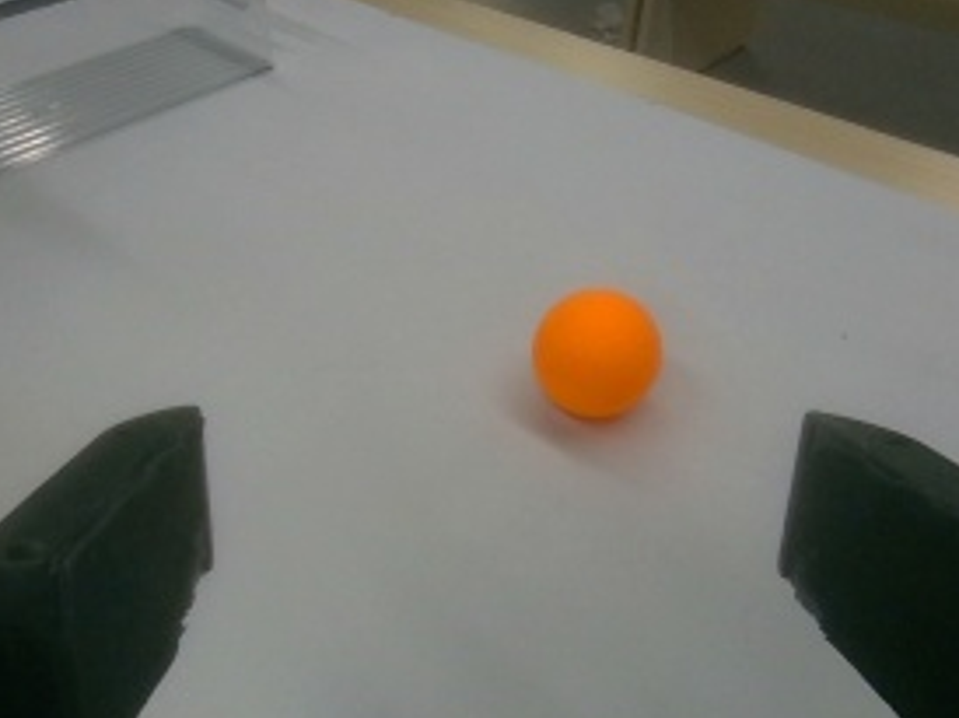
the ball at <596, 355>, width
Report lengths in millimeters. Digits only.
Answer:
39
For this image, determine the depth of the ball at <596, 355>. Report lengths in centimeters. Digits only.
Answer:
22.9
